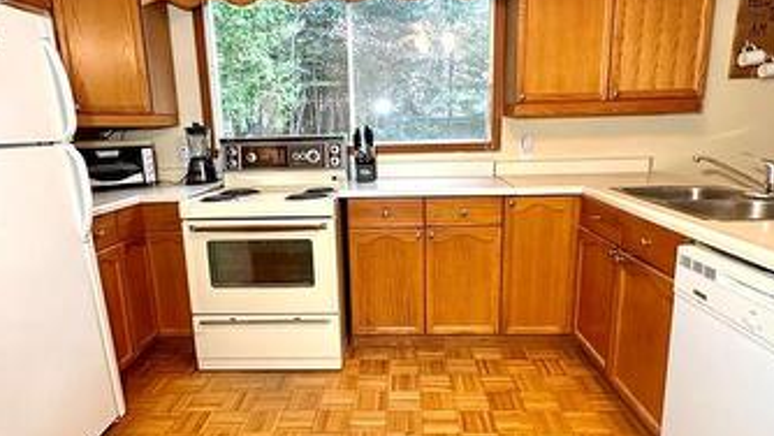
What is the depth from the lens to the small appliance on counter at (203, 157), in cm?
305.5
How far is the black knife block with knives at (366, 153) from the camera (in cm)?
293.0
